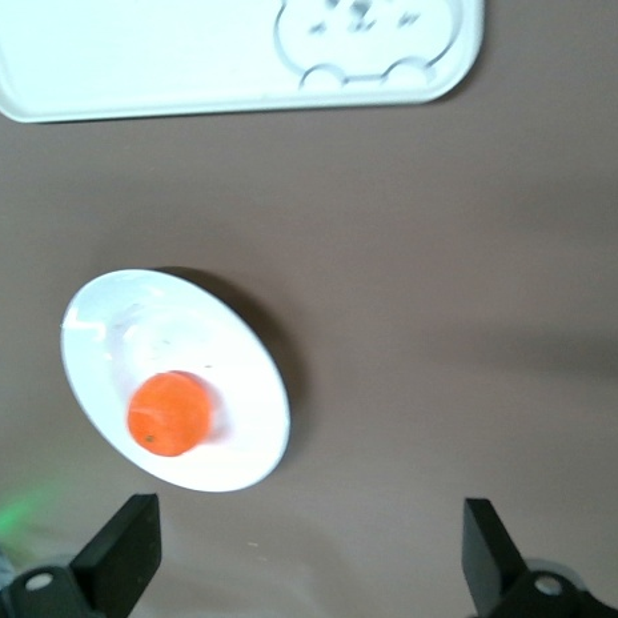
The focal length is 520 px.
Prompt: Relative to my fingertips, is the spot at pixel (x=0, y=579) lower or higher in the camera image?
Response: Lower.

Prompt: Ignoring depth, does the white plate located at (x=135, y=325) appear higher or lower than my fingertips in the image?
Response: Higher.

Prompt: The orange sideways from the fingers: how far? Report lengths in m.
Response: 0.138 meters left.

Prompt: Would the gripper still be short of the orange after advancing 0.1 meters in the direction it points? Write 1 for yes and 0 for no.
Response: 1

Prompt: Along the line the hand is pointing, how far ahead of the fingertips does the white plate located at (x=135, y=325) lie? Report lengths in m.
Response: 0.297 meters.

